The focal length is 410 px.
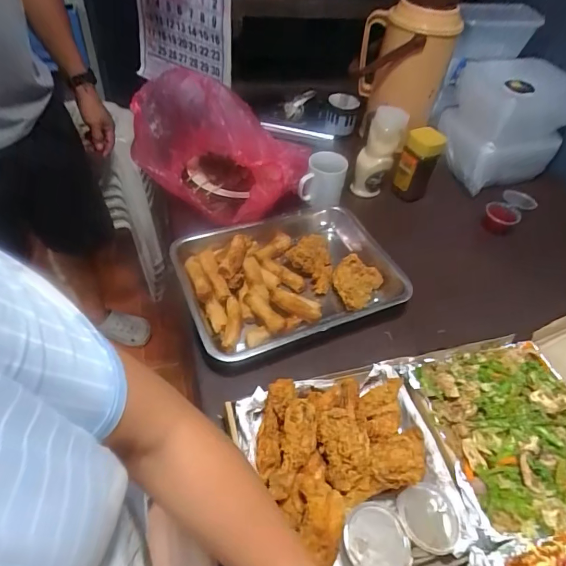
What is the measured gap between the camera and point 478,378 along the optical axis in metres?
0.547

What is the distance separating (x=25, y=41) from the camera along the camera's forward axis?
0.764 meters

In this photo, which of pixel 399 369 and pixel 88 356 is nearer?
pixel 88 356

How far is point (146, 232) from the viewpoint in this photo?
142.0cm

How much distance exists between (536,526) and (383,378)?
0.230 metres

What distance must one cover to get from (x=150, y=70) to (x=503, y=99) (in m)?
0.871

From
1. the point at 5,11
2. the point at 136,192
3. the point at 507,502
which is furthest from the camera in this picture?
the point at 136,192

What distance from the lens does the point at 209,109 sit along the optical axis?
76.2cm

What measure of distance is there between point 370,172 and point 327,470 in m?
0.624

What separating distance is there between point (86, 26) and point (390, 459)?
1.720 meters

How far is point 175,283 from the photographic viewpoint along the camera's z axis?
5.216ft

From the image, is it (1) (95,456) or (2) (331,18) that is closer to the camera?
(1) (95,456)

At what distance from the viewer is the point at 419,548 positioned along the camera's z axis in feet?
1.447

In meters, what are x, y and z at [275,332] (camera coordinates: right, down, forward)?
(-0.011, 0.074, 0.620)

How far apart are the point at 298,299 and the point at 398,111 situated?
449mm

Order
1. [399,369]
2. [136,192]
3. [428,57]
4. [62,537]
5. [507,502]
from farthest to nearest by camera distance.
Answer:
[136,192], [428,57], [399,369], [507,502], [62,537]

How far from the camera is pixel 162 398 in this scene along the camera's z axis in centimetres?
29.9

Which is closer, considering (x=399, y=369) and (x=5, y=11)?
(x=399, y=369)

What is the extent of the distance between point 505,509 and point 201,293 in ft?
1.576

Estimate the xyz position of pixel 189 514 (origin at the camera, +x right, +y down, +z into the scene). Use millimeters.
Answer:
(-69, 171, 307)

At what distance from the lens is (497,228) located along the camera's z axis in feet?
2.814

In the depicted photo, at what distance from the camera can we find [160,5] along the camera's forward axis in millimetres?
967

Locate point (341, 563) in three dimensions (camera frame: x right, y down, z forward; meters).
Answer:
(0.064, 0.307, 0.454)
